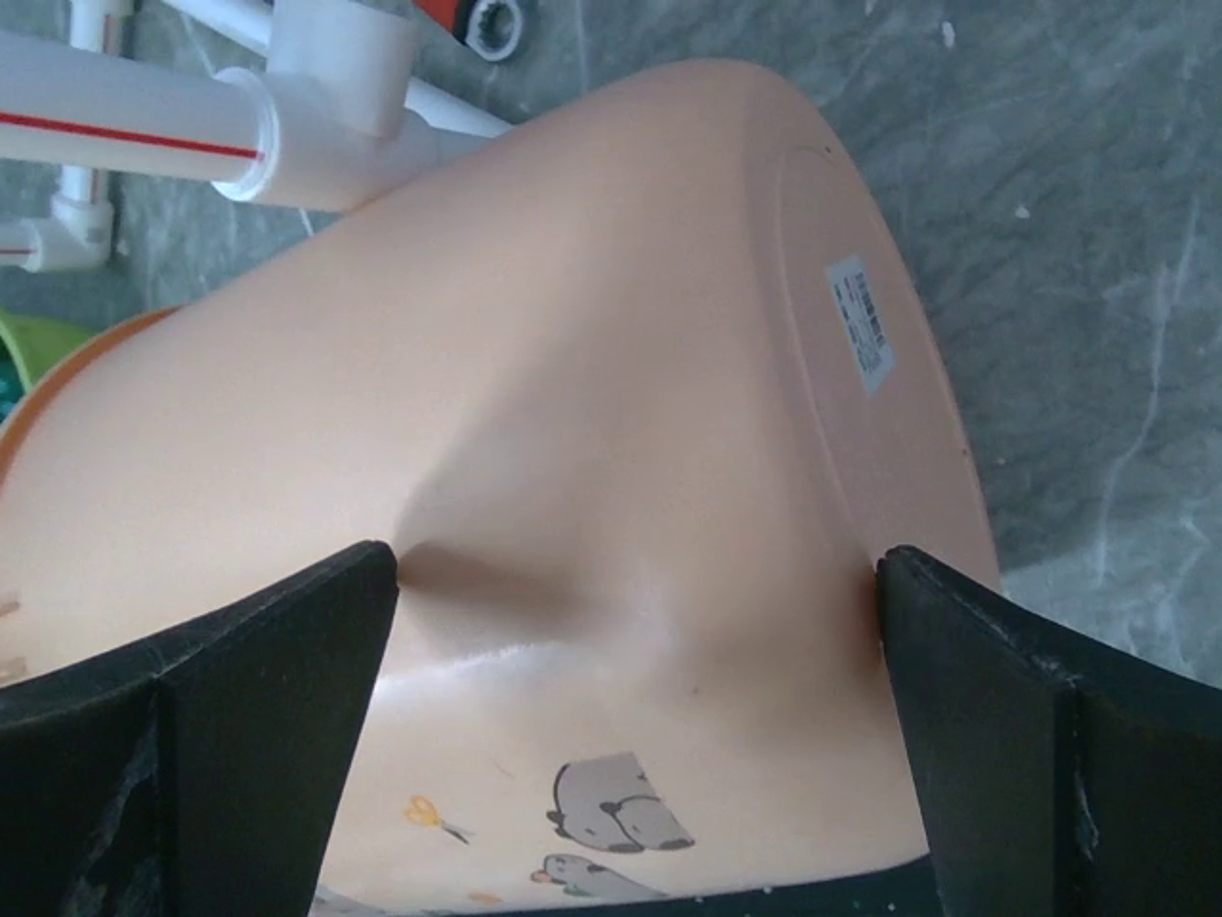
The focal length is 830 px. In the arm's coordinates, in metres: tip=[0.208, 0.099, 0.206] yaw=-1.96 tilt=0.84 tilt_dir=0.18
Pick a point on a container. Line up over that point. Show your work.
Container: at (577, 377)
Going straight down, the gripper lands at: (636, 558)
Offset right in the picture ≈ -0.010 m
Offset up in the picture ≈ 0.033 m
Picture right, in the arm's axes = (cos(yaw), sin(yaw)) = (cos(-1.96), sin(-1.96)) = (-0.379, -0.925)
Picture up, in the arm's axes = (-sin(yaw), cos(yaw)) = (0.925, -0.379)
Move = offset right × picture right + offset up × picture up = -0.010 × (-0.379, -0.925) + 0.033 × (0.925, -0.379) = (0.034, -0.003) m
Goal = tip + move = (0.208, 0.099) + (0.034, -0.003) = (0.242, 0.096) m
Distance to move = √(0.034² + (-0.003)²) = 0.034 m
Already lined up (within 0.02 m)? 0.034 ≥ 0.02, so no
